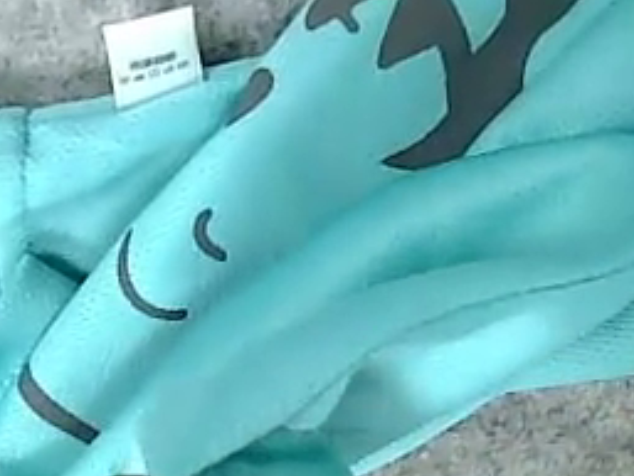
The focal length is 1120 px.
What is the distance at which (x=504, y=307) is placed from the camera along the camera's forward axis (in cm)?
17.5

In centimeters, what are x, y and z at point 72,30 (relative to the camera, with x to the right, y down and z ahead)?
(-3.9, -3.3, 18.0)

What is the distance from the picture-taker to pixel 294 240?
6.65 inches

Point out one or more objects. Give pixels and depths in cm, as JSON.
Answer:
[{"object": "white label", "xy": [151, 55], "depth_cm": 18.2}]

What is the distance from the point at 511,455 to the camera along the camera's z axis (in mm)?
220

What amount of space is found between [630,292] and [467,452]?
2.13 inches

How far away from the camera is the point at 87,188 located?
0.185m

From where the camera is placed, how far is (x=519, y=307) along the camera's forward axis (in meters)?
0.175

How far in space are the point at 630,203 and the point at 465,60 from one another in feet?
0.108

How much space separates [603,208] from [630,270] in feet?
0.037

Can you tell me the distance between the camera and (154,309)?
0.540 ft

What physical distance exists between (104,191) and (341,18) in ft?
0.158

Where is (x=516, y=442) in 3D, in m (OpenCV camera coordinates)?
(0.038, 0.040, 0.219)

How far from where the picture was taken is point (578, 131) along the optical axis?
0.177 meters

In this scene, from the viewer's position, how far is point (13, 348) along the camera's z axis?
0.564 ft
